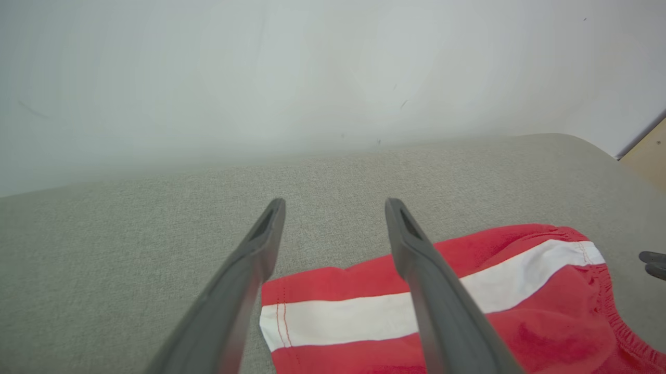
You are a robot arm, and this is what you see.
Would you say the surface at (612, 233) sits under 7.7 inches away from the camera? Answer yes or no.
No
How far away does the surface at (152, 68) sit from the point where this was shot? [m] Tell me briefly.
The camera is separated from the surface at (152, 68) by 0.324 metres.
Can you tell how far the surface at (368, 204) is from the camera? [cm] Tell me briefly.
The z-distance from the camera to the surface at (368, 204) is 27.6 centimetres.
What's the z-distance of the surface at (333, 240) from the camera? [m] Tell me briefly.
The estimated depth of the surface at (333, 240) from the camera is 0.236 metres.
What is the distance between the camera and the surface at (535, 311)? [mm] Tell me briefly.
Measured from the camera, the surface at (535, 311) is 180 millimetres away.
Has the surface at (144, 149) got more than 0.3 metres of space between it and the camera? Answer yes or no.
Yes
